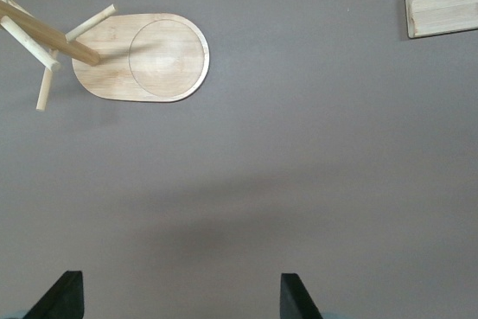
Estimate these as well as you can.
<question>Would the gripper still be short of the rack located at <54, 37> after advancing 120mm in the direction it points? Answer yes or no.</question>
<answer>Yes</answer>
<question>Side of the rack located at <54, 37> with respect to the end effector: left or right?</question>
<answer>Left</answer>
